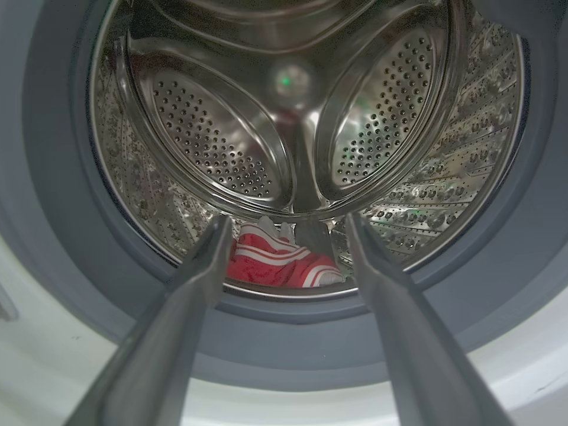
[request] How far does the surface at (158, 239) lie from the point of view of this shot, in metres?
[reply] Approximately 0.277 meters.
[request] How far does the surface at (532, 109) lie from the point of view of this shot, in metres?
[reply] Approximately 0.176 meters.
[request] How far does the surface at (316, 290) lie from the point of view of this shot, in metres?
[reply] Approximately 0.319 meters.
[request] How far does the surface at (135, 66) lie from the point of view of this shot, in metres?
[reply] Approximately 0.469 meters.
[request] How far does the surface at (326, 303) lie from the point of view of this shot, in metres?
[reply] Approximately 0.299 meters.
[request] How far does the surface at (529, 283) lie from the point of view of this shot, in metres?
[reply] Approximately 0.179 meters.
